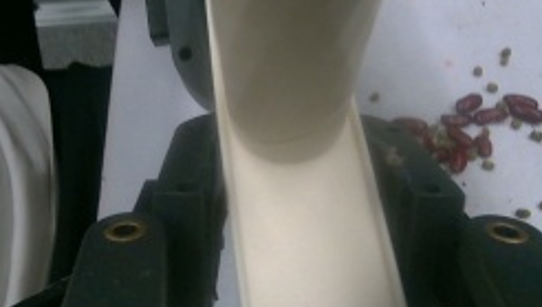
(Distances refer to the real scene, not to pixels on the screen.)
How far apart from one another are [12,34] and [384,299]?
0.397 m

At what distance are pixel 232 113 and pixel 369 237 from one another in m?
0.034

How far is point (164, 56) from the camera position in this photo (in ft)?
0.867

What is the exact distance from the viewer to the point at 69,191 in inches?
10.03

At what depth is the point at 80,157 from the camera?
271 millimetres

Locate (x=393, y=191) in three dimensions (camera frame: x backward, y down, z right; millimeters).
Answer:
(-86, 7, 22)

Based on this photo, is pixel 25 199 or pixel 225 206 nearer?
pixel 225 206

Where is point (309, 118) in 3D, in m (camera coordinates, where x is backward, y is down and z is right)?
(-0.087, -0.006, 0.007)

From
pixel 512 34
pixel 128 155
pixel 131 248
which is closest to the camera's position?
pixel 131 248

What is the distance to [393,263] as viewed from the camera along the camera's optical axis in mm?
79

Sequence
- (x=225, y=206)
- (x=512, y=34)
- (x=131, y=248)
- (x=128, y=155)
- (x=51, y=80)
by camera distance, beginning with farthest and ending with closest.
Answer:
1. (x=51, y=80)
2. (x=512, y=34)
3. (x=128, y=155)
4. (x=225, y=206)
5. (x=131, y=248)

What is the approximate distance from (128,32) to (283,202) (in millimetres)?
224

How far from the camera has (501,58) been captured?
0.265 metres

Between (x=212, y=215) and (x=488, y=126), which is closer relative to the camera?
(x=212, y=215)

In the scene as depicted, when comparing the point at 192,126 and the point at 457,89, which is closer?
the point at 192,126

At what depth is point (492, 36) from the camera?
0.906 feet

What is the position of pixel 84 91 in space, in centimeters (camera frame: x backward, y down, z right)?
(-30.6, -4.0, -12.2)

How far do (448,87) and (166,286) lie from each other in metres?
0.224

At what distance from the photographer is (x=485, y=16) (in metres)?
0.287

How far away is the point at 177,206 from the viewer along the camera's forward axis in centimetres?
7.6

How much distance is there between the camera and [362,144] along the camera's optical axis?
92 mm

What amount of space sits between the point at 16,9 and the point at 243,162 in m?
0.361
